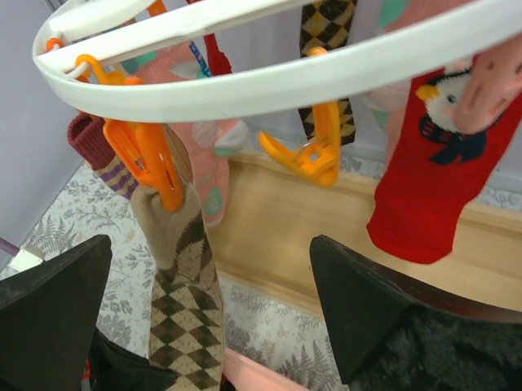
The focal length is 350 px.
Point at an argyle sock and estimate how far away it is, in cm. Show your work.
Location: (186, 336)
Endpoints: (152, 291), (218, 283)
Size in pixels = sqrt((218 - 152)^2 + (291 - 283)^2) = 66 px
Physical size: about 6.3 cm
Depth = focal length * physical size / size in pixels = 350 * 6.3 / 66 = 33.4 cm
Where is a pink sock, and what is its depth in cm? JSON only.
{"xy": [192, 134], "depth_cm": 44.9}
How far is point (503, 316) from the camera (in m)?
0.06
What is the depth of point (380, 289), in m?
0.09
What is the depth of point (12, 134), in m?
0.72
